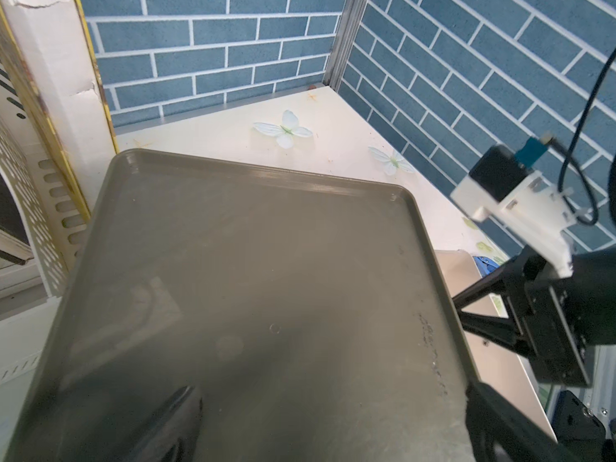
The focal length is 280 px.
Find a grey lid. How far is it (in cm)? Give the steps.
Position in the image: (256, 283)
Edges: (61, 304), (452, 306)
Span in the image = sqrt((452 - 61)^2 + (306 - 304)^2) = 391 px
Real span: about 19.7 cm
Depth = focal length * real span / span in the image = 280 * 19.7 / 391 = 14.1 cm
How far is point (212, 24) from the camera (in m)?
0.44
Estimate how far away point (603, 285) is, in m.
0.17
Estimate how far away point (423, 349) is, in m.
0.16
